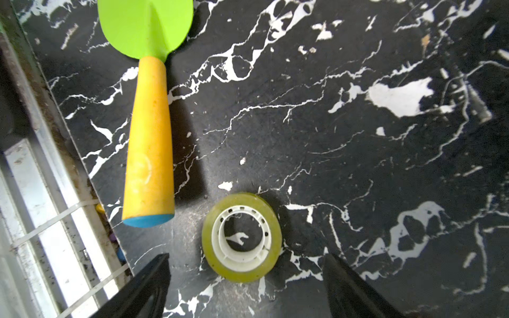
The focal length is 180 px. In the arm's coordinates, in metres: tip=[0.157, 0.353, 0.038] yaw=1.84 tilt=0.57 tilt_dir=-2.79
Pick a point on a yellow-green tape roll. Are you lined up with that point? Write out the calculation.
Yellow-green tape roll: pixel (241, 266)
Going straight down, the gripper lands at: (249, 250)
Offset right in the picture: about -0.004 m
Offset up in the picture: about -0.007 m
Picture right, in the arm's axes = (cos(yaw), sin(yaw)) = (cos(1.84), sin(1.84)) = (-0.266, 0.964)
Picture up, in the arm's axes = (-sin(yaw), cos(yaw)) = (-0.964, -0.266)
Move = offset right * picture right + offset up * picture up = -0.004 * (-0.266, 0.964) + (-0.007) * (-0.964, -0.266) = (0.008, -0.002) m
Goal = tip + move = (0.157, 0.353) + (0.008, -0.002) = (0.165, 0.351) m
Distance to move = sqrt(0.008^2 + (-0.002)^2) = 0.008 m
Lined up (within 0.02 m)? 0.008 < 0.02, so yes
